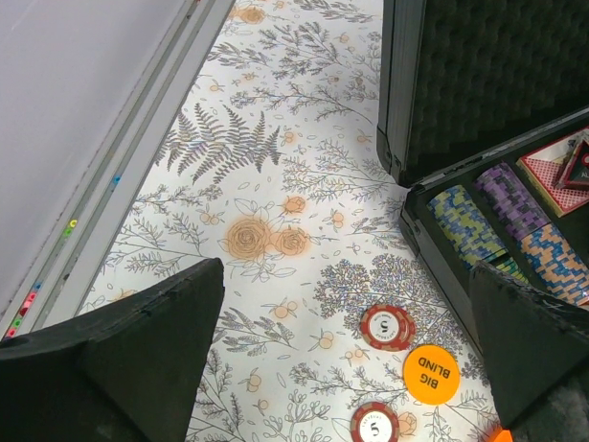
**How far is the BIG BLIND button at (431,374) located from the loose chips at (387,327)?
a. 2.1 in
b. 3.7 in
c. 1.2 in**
a

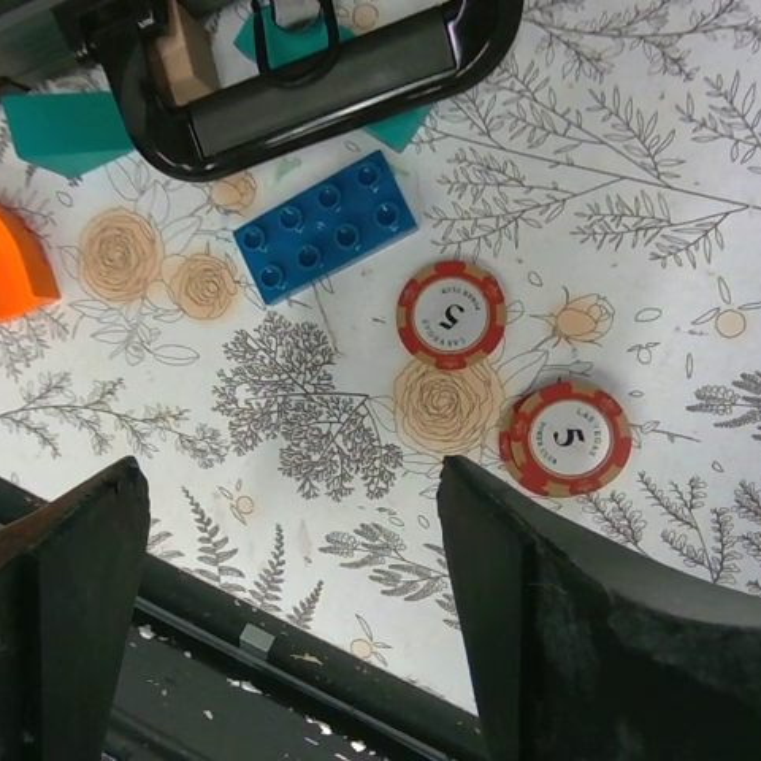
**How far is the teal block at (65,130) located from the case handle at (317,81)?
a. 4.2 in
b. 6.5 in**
a

